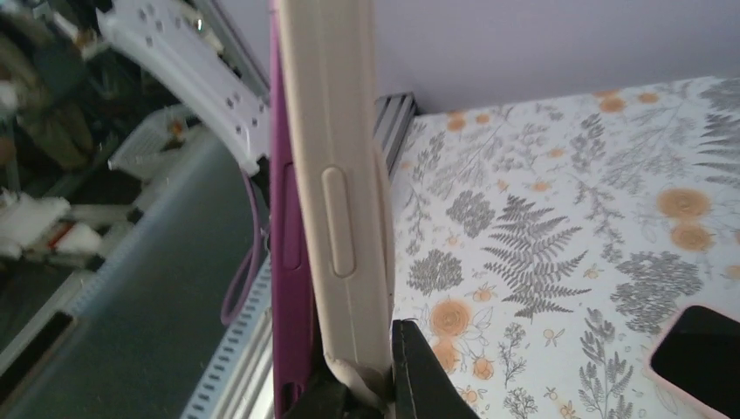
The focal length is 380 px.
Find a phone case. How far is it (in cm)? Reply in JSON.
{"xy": [327, 47], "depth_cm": 5.1}
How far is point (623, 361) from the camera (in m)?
0.294
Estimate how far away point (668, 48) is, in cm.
48.7
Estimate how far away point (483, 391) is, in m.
0.319
